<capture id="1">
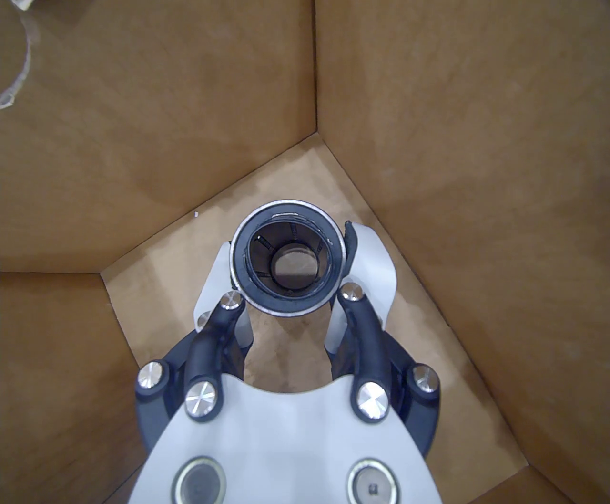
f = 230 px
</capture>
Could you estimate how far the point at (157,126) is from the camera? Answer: Estimated at 3.9 inches.
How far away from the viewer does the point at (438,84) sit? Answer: The point at (438,84) sits about 2.4 inches away.
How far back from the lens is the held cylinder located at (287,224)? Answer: Close to 4.1 inches.
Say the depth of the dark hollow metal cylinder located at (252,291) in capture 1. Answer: Roughly 3.8 inches.
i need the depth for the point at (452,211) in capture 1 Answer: The point at (452,211) in capture 1 sits about 3.4 inches away.
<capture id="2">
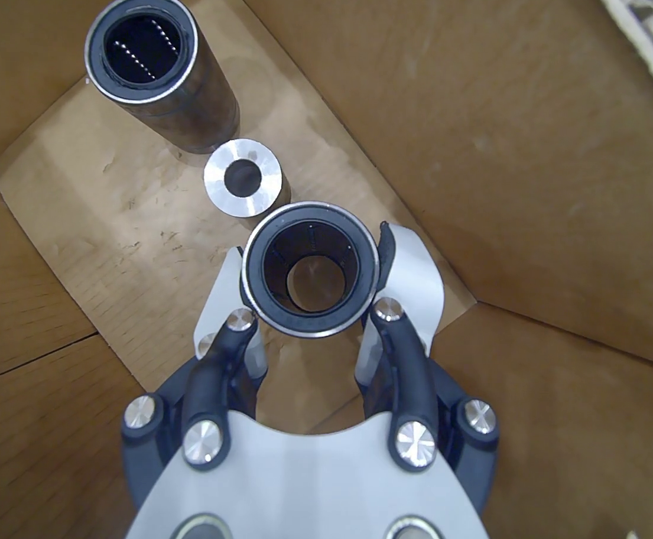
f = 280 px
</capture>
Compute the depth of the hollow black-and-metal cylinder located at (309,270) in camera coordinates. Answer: About 7.3 inches.
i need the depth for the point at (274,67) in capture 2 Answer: The point at (274,67) in capture 2 sits about 6.7 inches away.
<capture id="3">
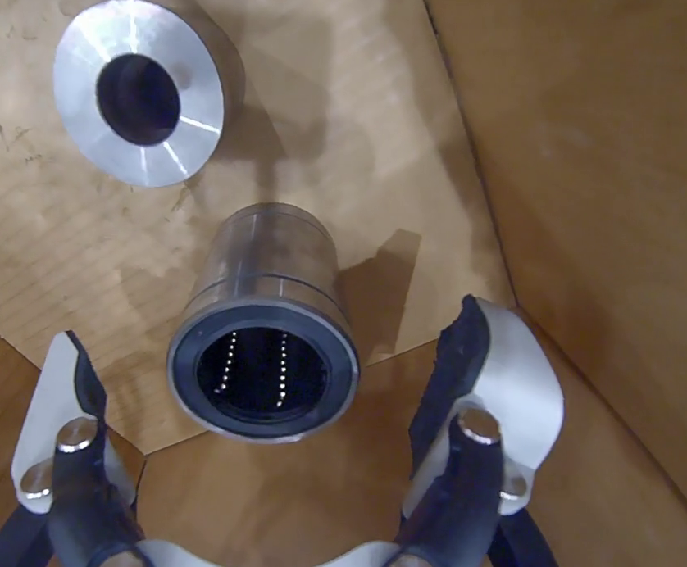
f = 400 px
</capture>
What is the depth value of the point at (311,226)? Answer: Roughly 5.5 inches from the viewpoint.
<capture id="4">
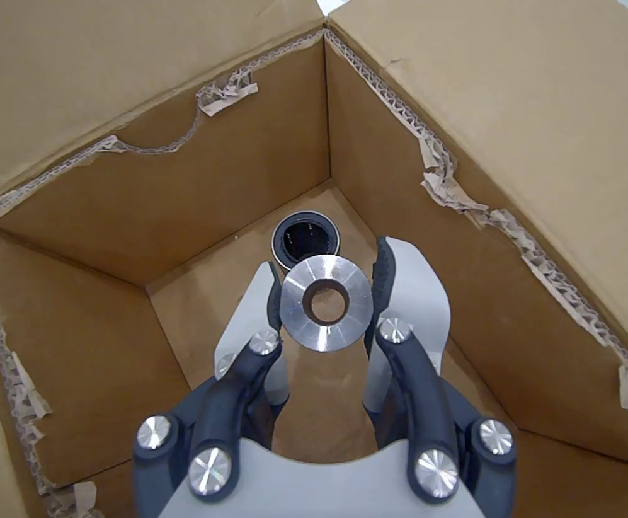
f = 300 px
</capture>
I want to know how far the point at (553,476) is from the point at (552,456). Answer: About 0.8 inches, straight-line.
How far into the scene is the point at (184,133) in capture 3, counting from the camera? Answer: 3.3 inches, roughly.
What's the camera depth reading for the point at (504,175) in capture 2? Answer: Looks like 3.5 inches.
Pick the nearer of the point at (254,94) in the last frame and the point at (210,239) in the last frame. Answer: That's the point at (254,94) in the last frame.
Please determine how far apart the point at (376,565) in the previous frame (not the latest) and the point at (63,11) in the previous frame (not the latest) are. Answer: Roughly 6.4 inches in a straight line.
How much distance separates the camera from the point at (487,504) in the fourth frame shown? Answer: 2.2 inches or so.
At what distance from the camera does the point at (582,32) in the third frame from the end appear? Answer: About 1.7 inches from the camera.
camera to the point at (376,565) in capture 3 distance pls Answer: Close to 2.2 inches.
